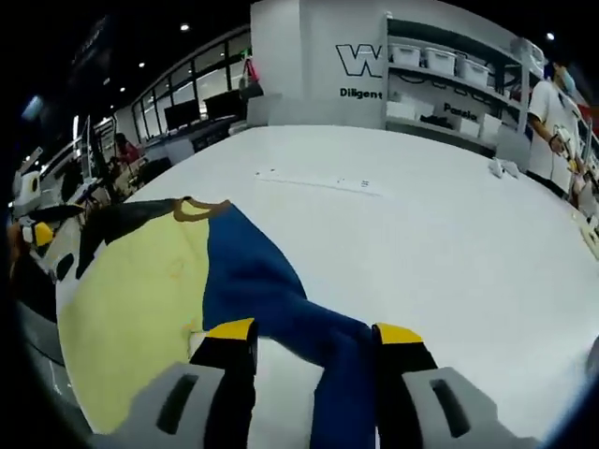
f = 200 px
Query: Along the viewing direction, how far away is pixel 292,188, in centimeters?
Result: 35.0 cm.
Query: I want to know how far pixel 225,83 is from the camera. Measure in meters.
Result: 2.674 m.
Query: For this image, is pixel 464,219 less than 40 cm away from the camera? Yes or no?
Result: Yes.
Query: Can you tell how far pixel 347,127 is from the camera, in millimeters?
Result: 787 mm.
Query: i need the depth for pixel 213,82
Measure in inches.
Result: 105.8 in.
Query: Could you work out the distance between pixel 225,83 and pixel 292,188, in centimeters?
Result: 393.3 cm.
